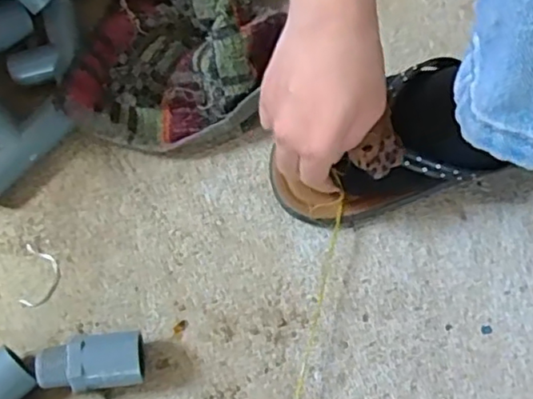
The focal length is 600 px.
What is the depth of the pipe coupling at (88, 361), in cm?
38.4
